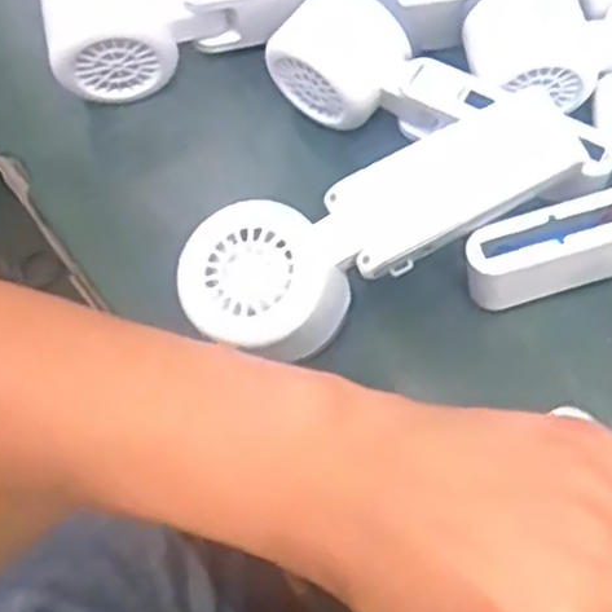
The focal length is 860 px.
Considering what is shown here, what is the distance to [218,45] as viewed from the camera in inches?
17.23

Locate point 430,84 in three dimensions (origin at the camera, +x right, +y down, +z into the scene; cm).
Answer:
(5.6, -9.9, 37.5)

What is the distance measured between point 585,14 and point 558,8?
15 mm

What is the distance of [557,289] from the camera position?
361 millimetres

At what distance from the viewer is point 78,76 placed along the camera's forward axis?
0.414 meters

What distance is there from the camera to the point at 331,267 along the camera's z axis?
33.6 cm

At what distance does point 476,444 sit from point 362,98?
0.628 ft

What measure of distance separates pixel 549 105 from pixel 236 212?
13.5 cm

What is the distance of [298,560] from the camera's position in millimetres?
260

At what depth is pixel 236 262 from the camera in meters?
0.340

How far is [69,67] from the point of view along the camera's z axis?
1.336ft

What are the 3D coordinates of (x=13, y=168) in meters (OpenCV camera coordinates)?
(-0.135, -0.067, 0.434)

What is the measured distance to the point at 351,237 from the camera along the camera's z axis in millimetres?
341

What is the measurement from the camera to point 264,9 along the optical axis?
1.382ft

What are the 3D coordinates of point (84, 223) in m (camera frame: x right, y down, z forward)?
(-0.107, -0.043, 0.452)

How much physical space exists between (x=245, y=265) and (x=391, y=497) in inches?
4.60
